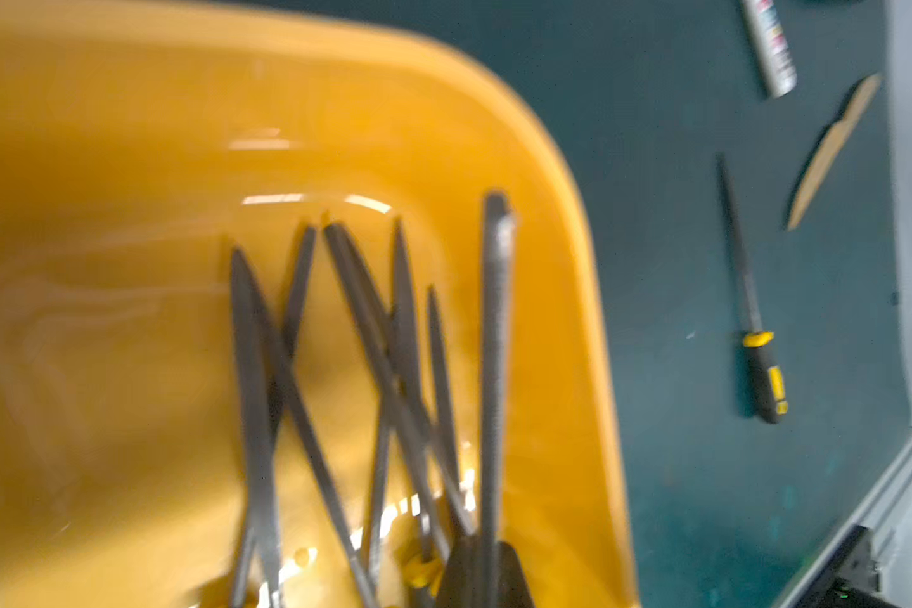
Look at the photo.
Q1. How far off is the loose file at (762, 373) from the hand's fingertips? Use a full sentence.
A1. The gap between the jaw tips and the loose file at (762, 373) is about 25.8 centimetres.

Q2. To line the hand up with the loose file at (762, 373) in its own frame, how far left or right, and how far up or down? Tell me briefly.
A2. You'd move 18.0 centimetres right and 6.2 centimetres down.

